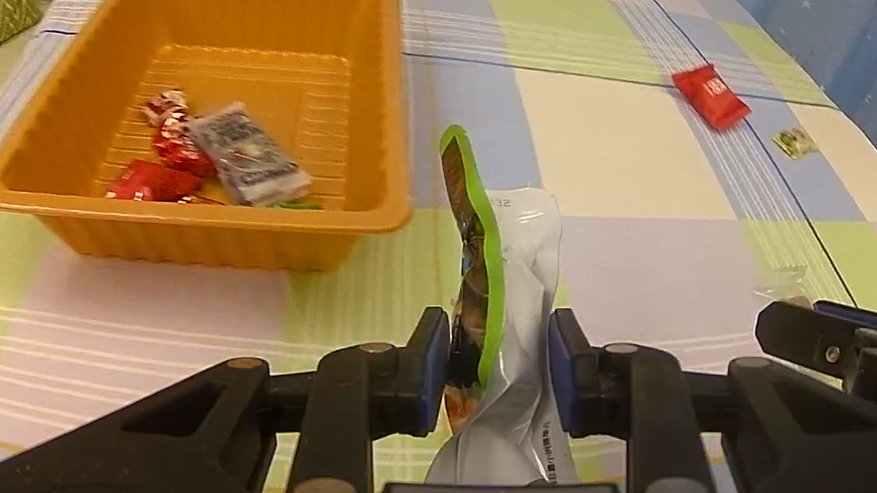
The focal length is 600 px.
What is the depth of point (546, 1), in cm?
62.6
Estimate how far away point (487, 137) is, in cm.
42.6
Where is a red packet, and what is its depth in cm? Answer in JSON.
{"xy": [702, 85], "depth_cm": 51.3}
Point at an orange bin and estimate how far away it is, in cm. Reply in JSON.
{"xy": [304, 45], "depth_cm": 44.8}
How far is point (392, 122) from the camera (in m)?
0.309
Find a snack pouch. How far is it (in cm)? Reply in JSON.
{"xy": [509, 438], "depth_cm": 12.8}
